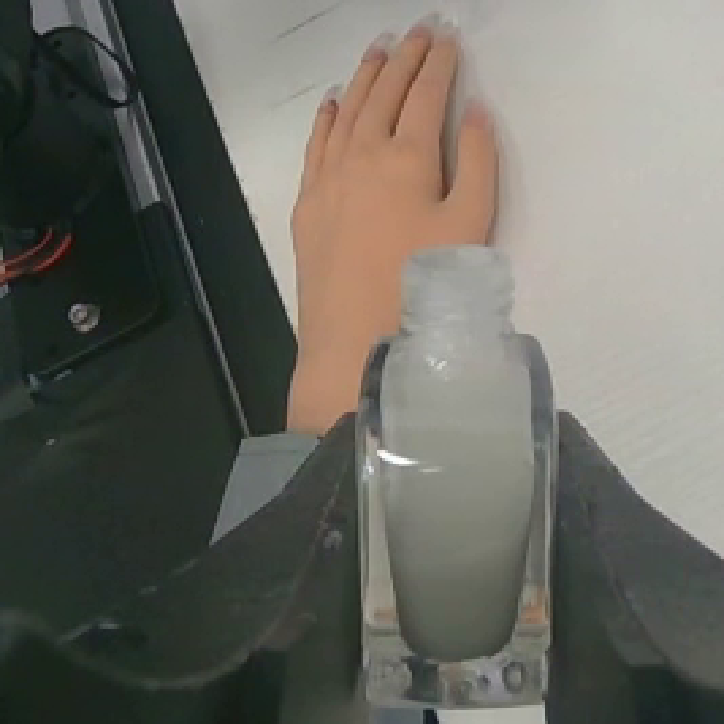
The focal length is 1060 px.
Is the bottle's width bigger than 0.9 cm? Yes or no?
Answer: Yes.
If you measured the bottle with a tape, what would you get along its longest side? Reply in plain English.
Answer: I'd put the bottle at 5.0 cm.
